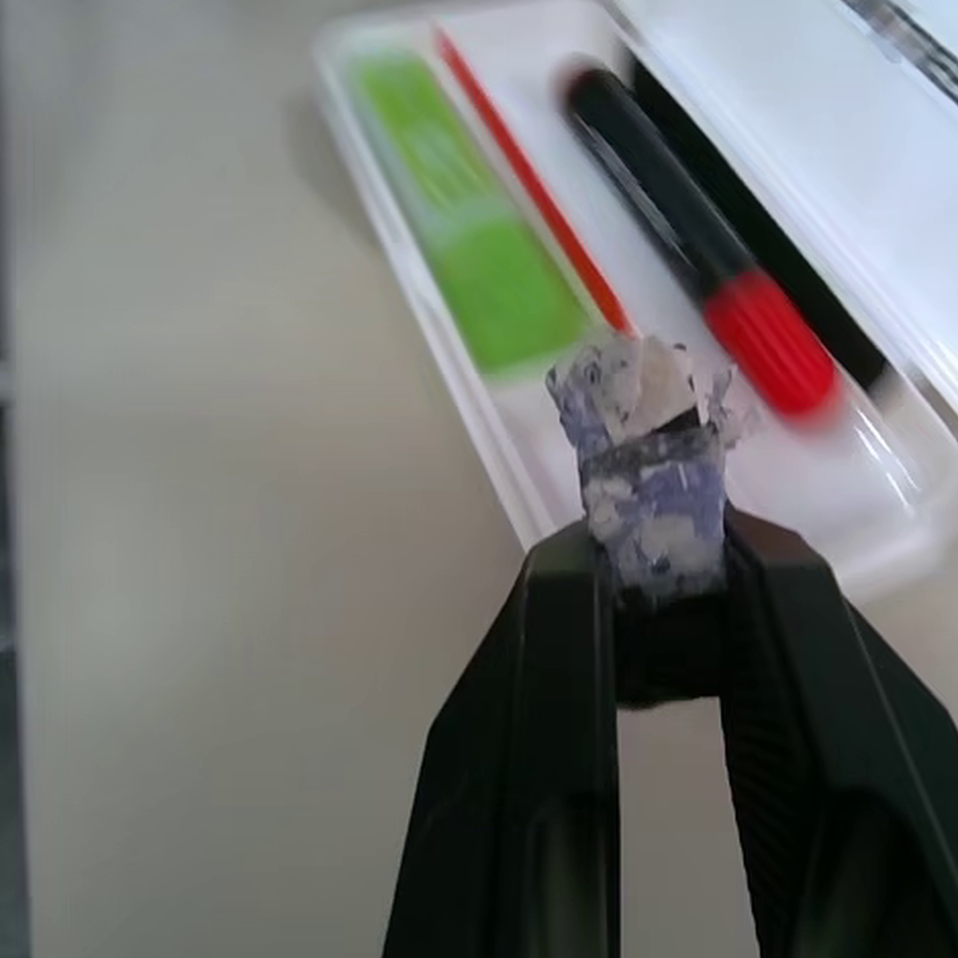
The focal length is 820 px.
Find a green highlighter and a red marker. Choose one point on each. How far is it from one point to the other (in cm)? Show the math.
Green highlighter: at (515, 307), depth ≈ 20.4 cm
Red marker: at (752, 317), depth ≈ 19.5 cm
Offset in the image plane ≈ 5.8 cm
Depth offset = 20.4 − 19.5 = 0.9 cm
Distance = √(offset in the image plane² + depth offset²) = √(5.8² + 0.9²) = 5.9 cm
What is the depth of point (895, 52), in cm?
19.8
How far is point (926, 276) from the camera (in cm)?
19.8
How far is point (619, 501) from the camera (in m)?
0.082
